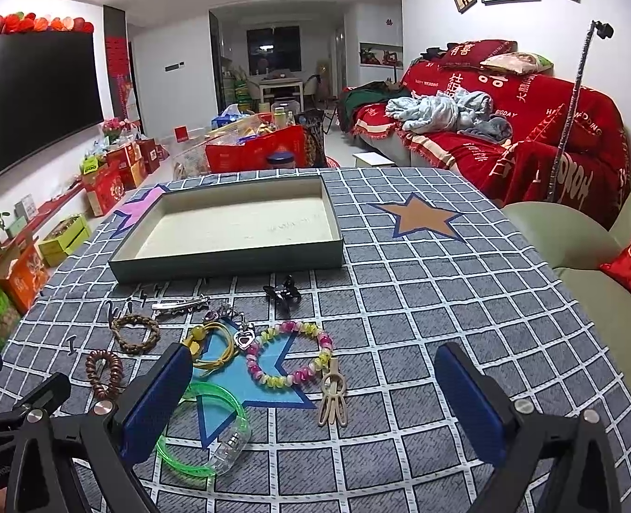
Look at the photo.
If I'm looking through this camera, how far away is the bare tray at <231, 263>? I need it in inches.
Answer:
12.0
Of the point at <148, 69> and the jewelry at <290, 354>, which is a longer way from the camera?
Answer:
point at <148, 69>
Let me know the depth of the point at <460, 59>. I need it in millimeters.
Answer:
1600
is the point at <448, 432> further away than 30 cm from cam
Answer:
No.
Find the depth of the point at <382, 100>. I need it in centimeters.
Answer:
251.3
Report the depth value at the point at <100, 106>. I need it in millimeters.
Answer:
2053
